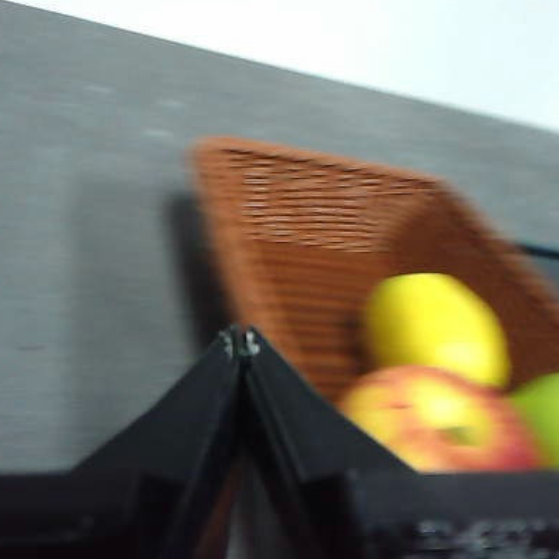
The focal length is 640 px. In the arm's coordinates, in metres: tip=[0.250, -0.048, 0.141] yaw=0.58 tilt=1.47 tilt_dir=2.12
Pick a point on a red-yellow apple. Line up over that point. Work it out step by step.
Red-yellow apple: pixel (431, 420)
Spot straight below the gripper: below the image
Error right in the image: about 0.083 m
Error up in the image: about 0.057 m
Image right, in the arm's axes = (cos(yaw), sin(yaw)) = (cos(0.58), sin(0.58)) = (0.836, 0.548)
Image up, in the arm's axes = (-sin(yaw), cos(yaw)) = (-0.548, 0.836)
Move = error right * image right + error up * image up = 0.083 * (0.836, 0.548) + 0.057 * (-0.548, 0.836) = (0.038, 0.093) m
Target = tip + move = (0.250, -0.048) + (0.038, 0.093) = (0.288, 0.045) m
Length of the move = sqrt(0.038^2 + 0.093^2) = 0.100 m
Lined up before the move (within 0.02 m)? 0.100 >= 0.02, so no
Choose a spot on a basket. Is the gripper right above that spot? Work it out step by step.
Basket: pixel (316, 232)
Spot straight below the gripper: below the image
Error right in the image: about 0.082 m
Error up in the image: about 0.269 m
Image right, in the arm's axes = (cos(yaw), sin(yaw)) = (cos(0.58), sin(0.58)) = (0.836, 0.548)
Image up, in the arm's axes = (-sin(yaw), cos(yaw)) = (-0.548, 0.836)
Move = error right * image right + error up * image up = 0.082 * (0.836, 0.548) + 0.269 * (-0.548, 0.836) = (-0.079, 0.270) m
Target = tip + move = (0.250, -0.048) + (-0.079, 0.270) = (0.171, 0.222) m
Length of the move = sqrt((-0.079)^2 + 0.270^2) = 0.281 m
Lined up (within 0.02 m)? 0.281 >= 0.02, so no
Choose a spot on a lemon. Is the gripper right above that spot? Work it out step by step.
Lemon: pixel (435, 326)
Spot straight below the gripper: below the image
Error right in the image: about 0.110 m
Error up in the image: about 0.132 m
Image right, in the arm's axes = (cos(yaw), sin(yaw)) = (cos(0.58), sin(0.58)) = (0.836, 0.548)
Image up, in the arm's axes = (-sin(yaw), cos(yaw)) = (-0.548, 0.836)
Move = error right * image right + error up * image up = 0.110 * (0.836, 0.548) + 0.132 * (-0.548, 0.836) = (0.020, 0.171) m
Target = tip + move = (0.250, -0.048) + (0.020, 0.171) = (0.270, 0.123) m
Length of the move = sqrt(0.020^2 + 0.171^2) = 0.172 m
Lined up (within 0.02 m)? 0.172 >= 0.02, so no
